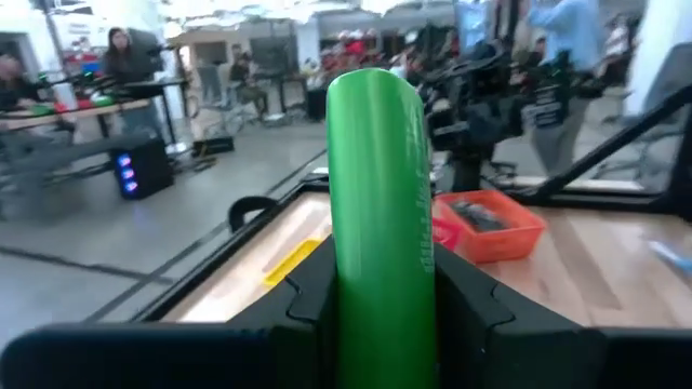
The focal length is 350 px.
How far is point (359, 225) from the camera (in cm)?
7.7
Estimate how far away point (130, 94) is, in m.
3.40
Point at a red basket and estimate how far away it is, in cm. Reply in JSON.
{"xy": [505, 244], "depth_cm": 49.4}
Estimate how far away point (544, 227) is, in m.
0.49
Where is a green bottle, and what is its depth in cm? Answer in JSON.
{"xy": [375, 138], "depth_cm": 8.0}
